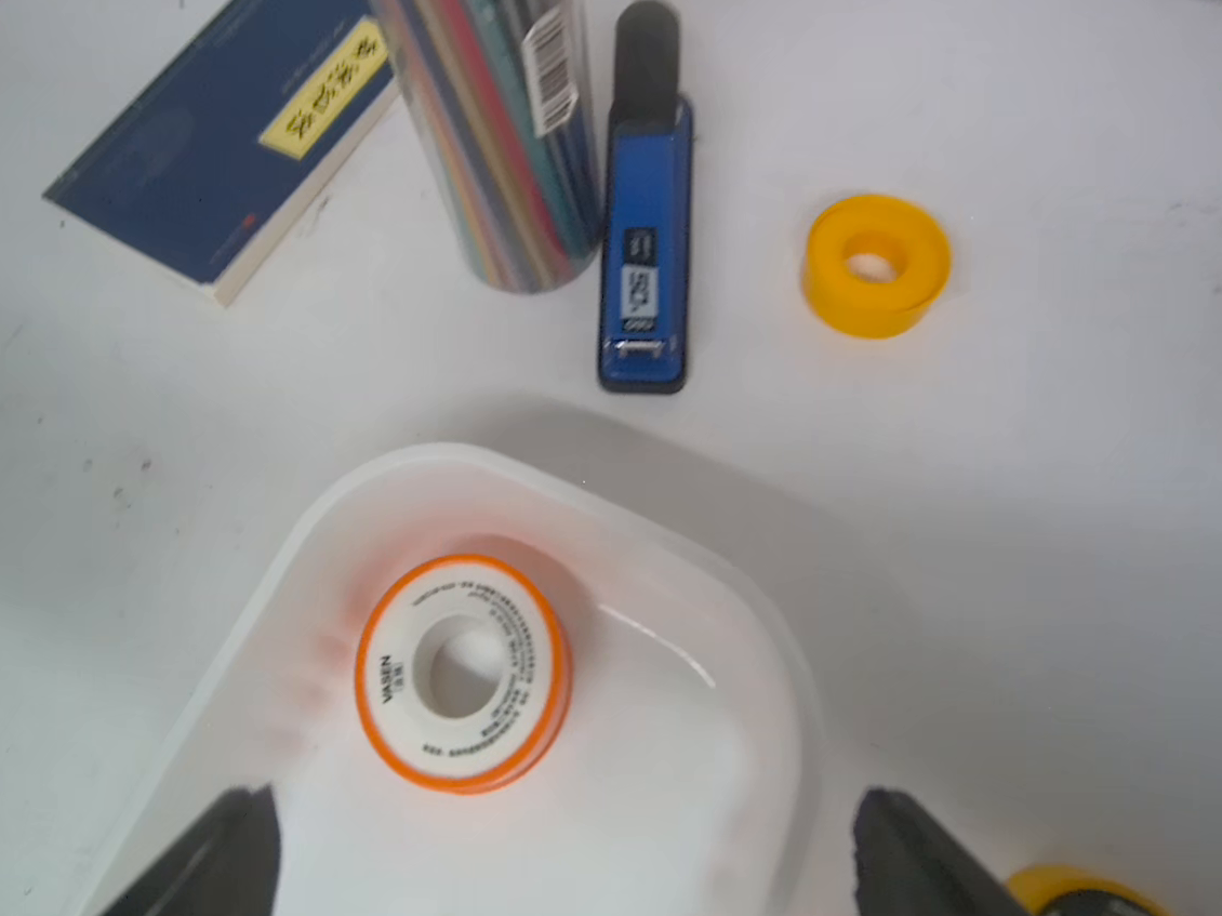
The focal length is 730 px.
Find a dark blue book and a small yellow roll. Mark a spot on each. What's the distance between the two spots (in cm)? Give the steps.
Dark blue book: pixel (207, 169), depth ≈ 37.7 cm
Small yellow roll: pixel (884, 227), depth ≈ 30.3 cm
Difference in the image plane ≈ 32.0 cm
Depth difference = 37.7 − 30.3 = 7.4 cm
Distance = √(difference in the image plane² + depth difference²) = √(32.0² + 7.4²) = 32.8 cm
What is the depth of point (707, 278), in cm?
32.3
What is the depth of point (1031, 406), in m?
0.28
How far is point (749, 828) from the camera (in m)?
0.23
